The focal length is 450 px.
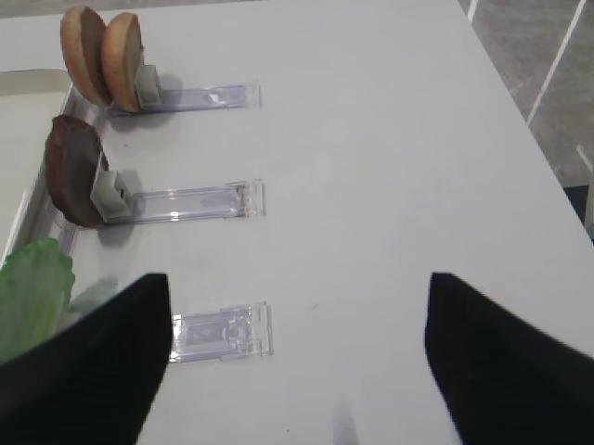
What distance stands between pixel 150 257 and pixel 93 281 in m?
0.05

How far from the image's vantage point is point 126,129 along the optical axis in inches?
18.88

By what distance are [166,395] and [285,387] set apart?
8.2 centimetres

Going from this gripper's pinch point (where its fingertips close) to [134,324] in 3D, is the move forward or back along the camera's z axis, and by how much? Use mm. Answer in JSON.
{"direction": "back", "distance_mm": 26}

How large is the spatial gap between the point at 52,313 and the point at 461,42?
518 mm

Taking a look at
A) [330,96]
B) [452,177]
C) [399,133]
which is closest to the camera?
[452,177]

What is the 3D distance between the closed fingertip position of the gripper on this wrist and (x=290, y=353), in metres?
0.22

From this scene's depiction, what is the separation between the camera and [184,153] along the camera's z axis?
455 mm

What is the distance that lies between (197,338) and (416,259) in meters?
0.18

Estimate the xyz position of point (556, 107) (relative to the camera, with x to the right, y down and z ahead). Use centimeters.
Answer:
(86.3, -34.0, 153.8)

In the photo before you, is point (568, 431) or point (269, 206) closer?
point (568, 431)

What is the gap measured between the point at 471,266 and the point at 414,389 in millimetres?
113

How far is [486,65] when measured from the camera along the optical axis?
525mm

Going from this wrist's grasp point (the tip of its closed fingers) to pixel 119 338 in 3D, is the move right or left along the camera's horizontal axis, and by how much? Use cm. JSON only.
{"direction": "left", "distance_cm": 3.5}

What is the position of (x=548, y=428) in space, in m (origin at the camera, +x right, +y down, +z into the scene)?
(0.036, 0.032, 0.067)

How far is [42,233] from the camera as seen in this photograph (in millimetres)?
401

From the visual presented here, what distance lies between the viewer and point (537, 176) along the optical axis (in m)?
0.42

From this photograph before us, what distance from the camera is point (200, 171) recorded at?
0.44 meters

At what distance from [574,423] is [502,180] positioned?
0.39 meters

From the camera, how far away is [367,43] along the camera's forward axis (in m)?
0.56

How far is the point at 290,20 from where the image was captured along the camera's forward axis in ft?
1.96

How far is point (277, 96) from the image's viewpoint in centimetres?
50.4

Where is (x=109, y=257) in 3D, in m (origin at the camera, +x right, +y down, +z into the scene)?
(-0.160, 0.042, 0.384)

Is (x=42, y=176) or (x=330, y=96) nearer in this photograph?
(x=42, y=176)

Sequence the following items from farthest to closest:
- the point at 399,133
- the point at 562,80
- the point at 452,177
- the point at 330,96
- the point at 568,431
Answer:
the point at 562,80 → the point at 330,96 → the point at 399,133 → the point at 452,177 → the point at 568,431

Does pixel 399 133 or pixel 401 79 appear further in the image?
pixel 401 79

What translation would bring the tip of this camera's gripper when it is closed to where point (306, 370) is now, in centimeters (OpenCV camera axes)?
(0.5, 9.0, 19.8)
